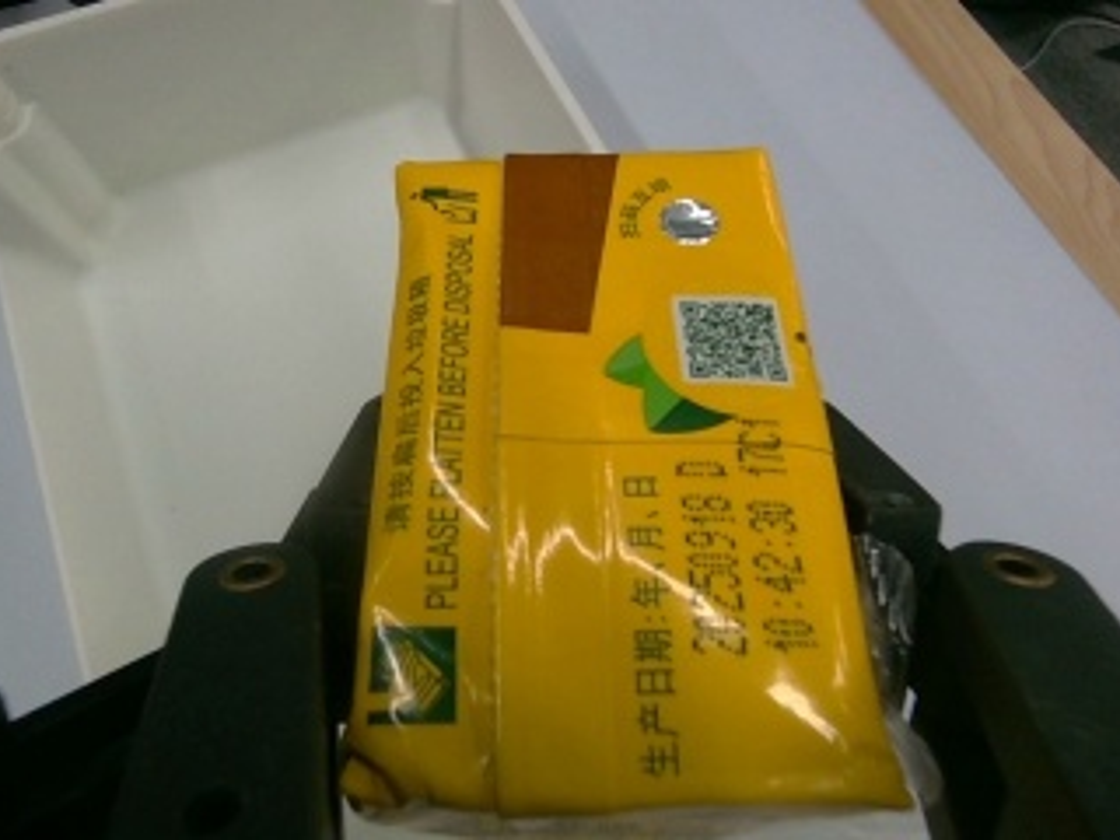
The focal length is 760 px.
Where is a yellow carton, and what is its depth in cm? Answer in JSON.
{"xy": [614, 649], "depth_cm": 6.8}
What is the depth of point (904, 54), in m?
0.386
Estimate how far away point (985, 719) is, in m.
0.061
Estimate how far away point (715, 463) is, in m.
0.076
